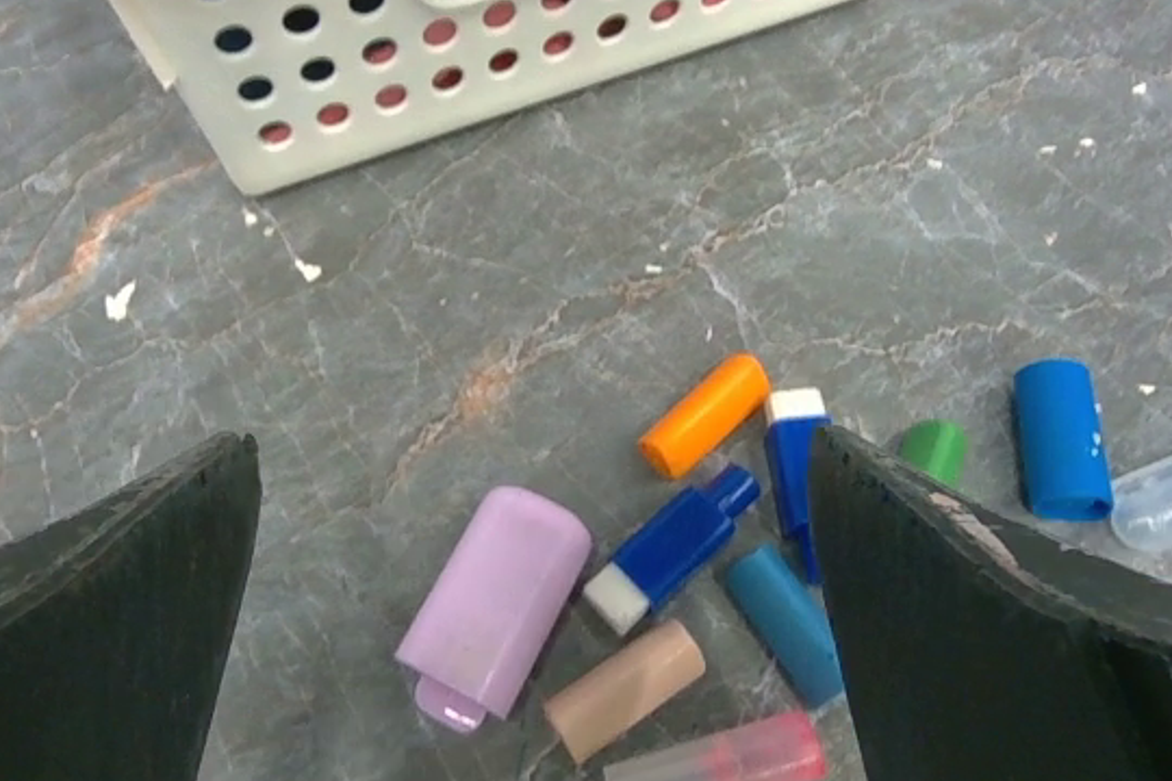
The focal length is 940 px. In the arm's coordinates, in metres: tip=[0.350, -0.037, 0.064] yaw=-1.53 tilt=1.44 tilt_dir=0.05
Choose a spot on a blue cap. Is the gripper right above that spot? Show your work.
Blue cap: pixel (1055, 406)
Spot straight below the gripper: (549, 533)
Offset right in the image ≈ 0.104 m
Offset up in the image ≈ 0.025 m
Image right, in the arm's axes = (cos(yaw), sin(yaw)) = (cos(-1.53), sin(-1.53)) = (0.041, -0.999)
Image up, in the arm's axes = (-sin(yaw), cos(yaw)) = (0.999, 0.041)
Move = offset right * image right + offset up * image up = 0.104 * (0.041, -0.999) + 0.025 * (0.999, 0.041) = (0.029, -0.103) m
New position = tip + move = (0.350, -0.037) + (0.029, -0.103) = (0.379, -0.140) m
Distance to move = sqrt(0.029^2 + (-0.103)^2) = 0.107 m
Lined up (within 0.02 m)? 0.107 >= 0.02, so no
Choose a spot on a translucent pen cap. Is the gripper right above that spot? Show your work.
Translucent pen cap: pixel (749, 764)
Spot straight below the gripper: (549, 533)
Offset right in the image ≈ 0.034 m
Offset up in the image ≈ -0.040 m
Image right, in the arm's axes = (cos(yaw), sin(yaw)) = (cos(-1.53), sin(-1.53)) = (0.041, -0.999)
Image up, in the arm's axes = (-sin(yaw), cos(yaw)) = (0.999, 0.041)
Move = offset right * image right + offset up * image up = 0.034 * (0.041, -0.999) + (-0.040) * (0.999, 0.041) = (-0.039, -0.036) m
New position = tip + move = (0.350, -0.037) + (-0.039, -0.036) = (0.311, -0.073) m
Distance to move = sqrt((-0.039)^2 + (-0.036)^2) = 0.053 m
Lined up (within 0.02 m)? 0.053 >= 0.02, so no
